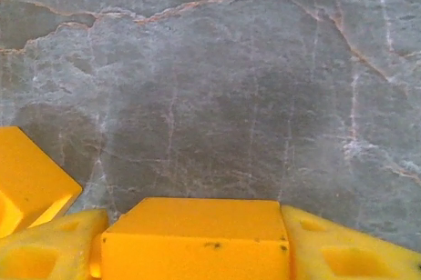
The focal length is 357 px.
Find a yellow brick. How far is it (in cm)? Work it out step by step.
Position in the image: (191, 227)
Edges: (100, 255), (290, 255)
Size in pixels = 290 - 100 = 190 px
Physical size ≈ 3.9 cm
Distance from the camera = focal length · physical size / size in pixels = 357 · 3.9 / 190 = 7.3 cm
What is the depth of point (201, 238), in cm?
7.2
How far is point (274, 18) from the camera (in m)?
0.100
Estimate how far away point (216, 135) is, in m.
0.102
